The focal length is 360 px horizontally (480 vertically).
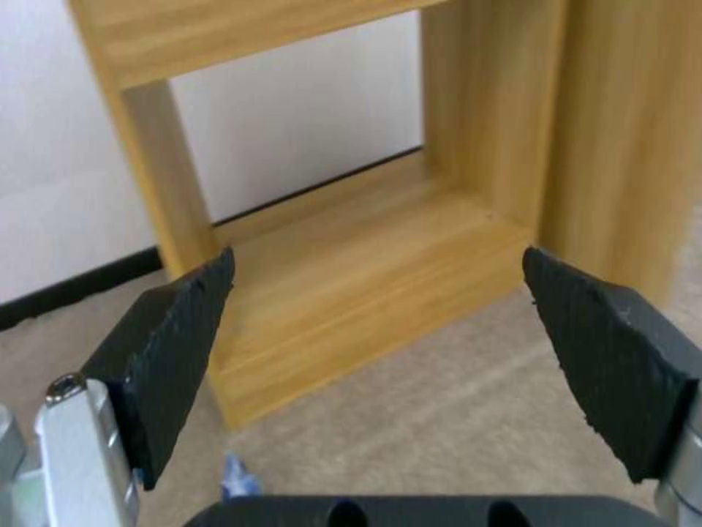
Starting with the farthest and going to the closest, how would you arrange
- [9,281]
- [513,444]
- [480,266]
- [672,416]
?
1. [9,281]
2. [480,266]
3. [513,444]
4. [672,416]

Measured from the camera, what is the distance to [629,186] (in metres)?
0.528

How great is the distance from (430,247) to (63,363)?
2.443 feet

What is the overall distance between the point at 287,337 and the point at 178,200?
8.38 inches

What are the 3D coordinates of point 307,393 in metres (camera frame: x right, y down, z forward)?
(-0.076, 0.156, 0.579)

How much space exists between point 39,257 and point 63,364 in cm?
25.0

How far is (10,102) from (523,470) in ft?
3.363

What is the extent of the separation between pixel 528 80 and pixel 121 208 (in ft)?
2.896

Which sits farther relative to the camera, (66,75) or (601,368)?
(66,75)

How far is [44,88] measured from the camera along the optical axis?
70.6cm

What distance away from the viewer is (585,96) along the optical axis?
55.6 centimetres

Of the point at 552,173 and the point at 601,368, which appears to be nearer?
the point at 601,368

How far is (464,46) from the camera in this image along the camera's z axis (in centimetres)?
65.3

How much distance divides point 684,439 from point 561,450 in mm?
457

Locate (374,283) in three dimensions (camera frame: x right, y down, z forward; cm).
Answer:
(3.4, 2.3, 59.4)

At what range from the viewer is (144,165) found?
1.228 ft

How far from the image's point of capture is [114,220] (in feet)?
2.781

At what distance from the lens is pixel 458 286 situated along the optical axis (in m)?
0.616

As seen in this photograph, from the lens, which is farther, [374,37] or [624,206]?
[374,37]

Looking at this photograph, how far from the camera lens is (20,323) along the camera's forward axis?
0.817 m

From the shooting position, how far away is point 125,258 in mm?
874

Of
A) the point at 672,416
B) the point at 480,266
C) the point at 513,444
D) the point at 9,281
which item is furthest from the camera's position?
the point at 9,281

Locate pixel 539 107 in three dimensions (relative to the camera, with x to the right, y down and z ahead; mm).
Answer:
(275, -175, 527)
